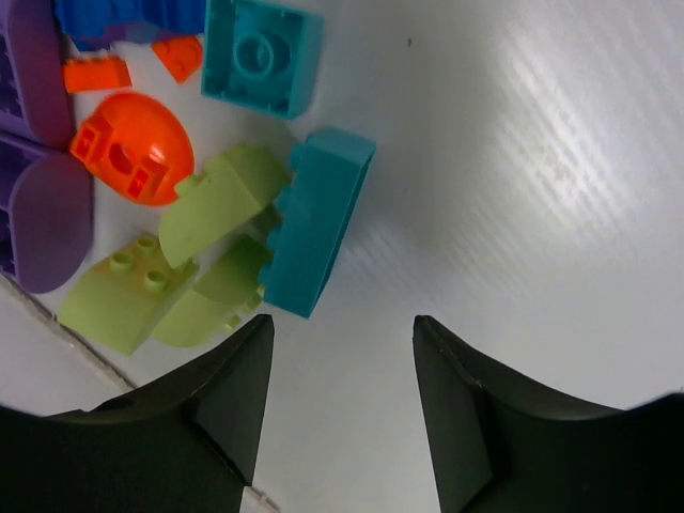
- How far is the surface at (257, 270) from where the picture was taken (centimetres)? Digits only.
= 16.8
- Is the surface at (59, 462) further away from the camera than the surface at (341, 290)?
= no
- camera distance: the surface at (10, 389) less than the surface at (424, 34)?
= no
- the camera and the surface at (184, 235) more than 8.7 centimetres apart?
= yes
